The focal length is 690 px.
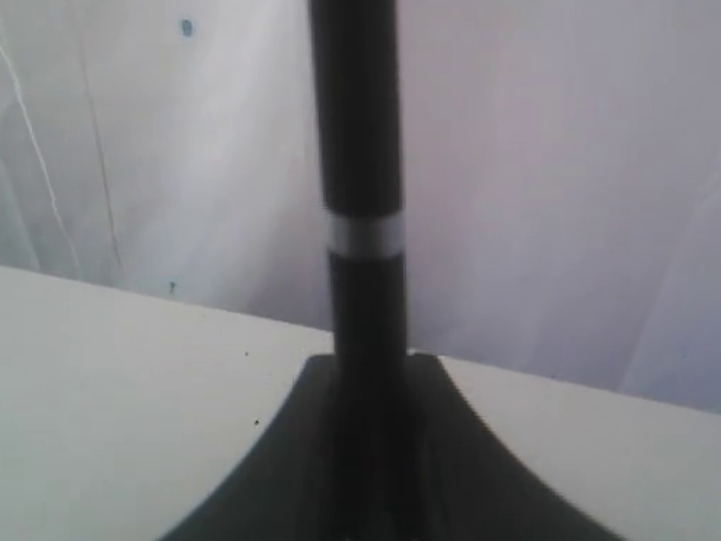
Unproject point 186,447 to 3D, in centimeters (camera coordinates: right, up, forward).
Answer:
(-9.0, -9.1, 36.5)

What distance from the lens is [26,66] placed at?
1.504 ft

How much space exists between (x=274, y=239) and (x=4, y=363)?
0.600 feet

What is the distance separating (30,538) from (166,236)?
9.56 inches

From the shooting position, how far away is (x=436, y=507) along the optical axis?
0.268ft

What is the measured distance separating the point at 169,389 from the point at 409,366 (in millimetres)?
304

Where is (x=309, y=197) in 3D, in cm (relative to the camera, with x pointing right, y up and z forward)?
(-3.4, 4.9, 45.9)

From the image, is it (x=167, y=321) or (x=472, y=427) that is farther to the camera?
(x=167, y=321)

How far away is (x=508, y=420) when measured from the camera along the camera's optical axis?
0.389 m

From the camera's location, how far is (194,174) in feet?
1.560

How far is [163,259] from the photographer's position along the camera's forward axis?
0.537m

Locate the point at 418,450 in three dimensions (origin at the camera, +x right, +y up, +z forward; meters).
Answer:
(0.008, -0.024, 0.097)

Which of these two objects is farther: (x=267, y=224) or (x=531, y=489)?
(x=267, y=224)

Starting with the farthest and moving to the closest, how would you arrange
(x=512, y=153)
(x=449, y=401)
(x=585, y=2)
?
1. (x=512, y=153)
2. (x=585, y=2)
3. (x=449, y=401)

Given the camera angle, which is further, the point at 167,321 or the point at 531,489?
the point at 167,321

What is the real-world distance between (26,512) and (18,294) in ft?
0.479

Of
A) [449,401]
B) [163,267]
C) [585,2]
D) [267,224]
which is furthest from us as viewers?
[163,267]

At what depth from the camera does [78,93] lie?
461mm

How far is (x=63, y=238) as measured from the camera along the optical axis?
55.4 cm

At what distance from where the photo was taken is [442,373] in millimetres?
111

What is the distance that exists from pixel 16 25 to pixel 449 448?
0.459m

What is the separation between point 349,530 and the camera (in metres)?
0.107

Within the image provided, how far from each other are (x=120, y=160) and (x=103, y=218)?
0.062 m
